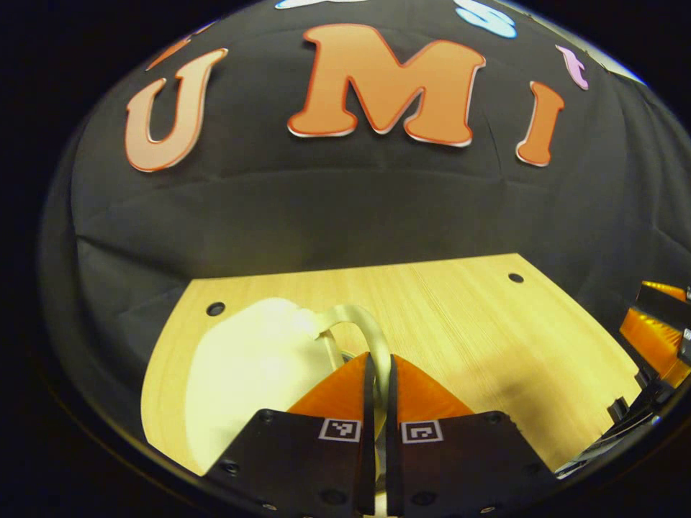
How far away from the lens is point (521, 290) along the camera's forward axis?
526mm

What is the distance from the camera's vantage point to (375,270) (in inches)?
26.35

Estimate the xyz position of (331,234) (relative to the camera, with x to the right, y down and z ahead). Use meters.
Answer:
(-0.034, -0.066, 0.541)

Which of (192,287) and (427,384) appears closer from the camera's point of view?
(427,384)

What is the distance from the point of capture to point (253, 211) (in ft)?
1.524

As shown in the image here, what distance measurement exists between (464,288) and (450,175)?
33.9cm

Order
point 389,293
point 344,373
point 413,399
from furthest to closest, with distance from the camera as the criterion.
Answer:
1. point 389,293
2. point 344,373
3. point 413,399

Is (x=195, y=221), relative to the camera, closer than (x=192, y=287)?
Yes

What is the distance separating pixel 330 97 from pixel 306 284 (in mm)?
518

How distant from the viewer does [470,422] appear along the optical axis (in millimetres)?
56

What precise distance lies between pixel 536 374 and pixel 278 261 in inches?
26.29

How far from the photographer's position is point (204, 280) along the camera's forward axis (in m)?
0.657

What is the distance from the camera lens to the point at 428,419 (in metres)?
0.068

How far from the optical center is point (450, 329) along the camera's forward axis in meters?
0.442

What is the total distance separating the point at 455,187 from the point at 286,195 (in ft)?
1.291

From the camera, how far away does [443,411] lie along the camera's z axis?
7.1cm

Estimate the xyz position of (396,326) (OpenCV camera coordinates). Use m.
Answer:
(0.108, 0.170, 0.476)

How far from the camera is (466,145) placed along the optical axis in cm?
41.1

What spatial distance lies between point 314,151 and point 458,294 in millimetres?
514

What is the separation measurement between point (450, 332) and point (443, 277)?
224 millimetres

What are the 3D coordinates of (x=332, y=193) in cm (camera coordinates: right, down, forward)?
(-3.0, -15.7, 47.0)

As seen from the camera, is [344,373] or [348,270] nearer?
[344,373]

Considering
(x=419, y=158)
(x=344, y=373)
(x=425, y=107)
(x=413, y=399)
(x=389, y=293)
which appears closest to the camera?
(x=413, y=399)
